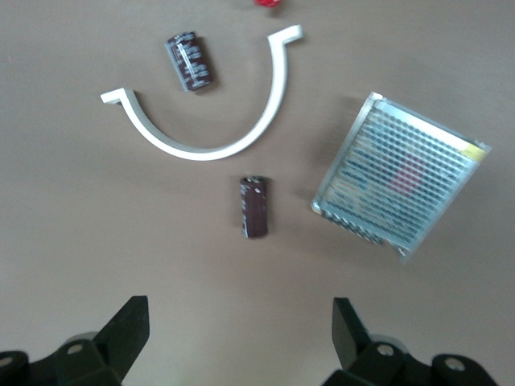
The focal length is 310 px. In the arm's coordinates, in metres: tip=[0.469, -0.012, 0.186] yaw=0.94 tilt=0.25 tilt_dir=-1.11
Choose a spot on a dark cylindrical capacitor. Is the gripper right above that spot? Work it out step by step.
Dark cylindrical capacitor: at (253, 186)
Where the gripper would land: (270, 201)
Gap right in the image ≈ -0.015 m
Gap up in the image ≈ 0.022 m
Image right, in the arm's axes = (cos(yaw), sin(yaw)) = (cos(0.94), sin(0.94)) = (0.590, 0.808)
Image up, in the arm's axes = (-sin(yaw), cos(yaw)) = (-0.808, 0.590)
Move = gap right × image right + gap up × image up = -0.015 × (0.590, 0.808) + 0.022 × (-0.808, 0.590) = (-0.027, 0.001) m
Goal = tip + move = (0.469, -0.012) + (-0.027, 0.001) = (0.442, -0.011) m
Distance to move = √((-0.027)² + 0.001²) = 0.027 m
Lined up (within 0.02 m)? 0.027 ≥ 0.02, so no
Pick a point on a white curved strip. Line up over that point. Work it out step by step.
White curved strip: at (278, 40)
Where the gripper would land: (270, 201)
Gap right in the image ≈ 0.011 m
Gap up in the image ≈ 0.156 m
Image right, in the arm's axes = (cos(yaw), sin(yaw)) = (cos(0.94), sin(0.94)) = (0.590, 0.808)
Image up, in the arm's axes = (-sin(yaw), cos(yaw)) = (-0.808, 0.590)
Move = gap right × image right + gap up × image up = 0.011 × (0.590, 0.808) + 0.156 × (-0.808, 0.590) = (-0.120, 0.101) m
Goal = tip + move = (0.469, -0.012) + (-0.120, 0.101) = (0.349, 0.089) m
Distance to move = √((-0.120)² + 0.101²) = 0.157 m
Lined up before the move (within 0.02 m)? 0.157 ≥ 0.02, so no
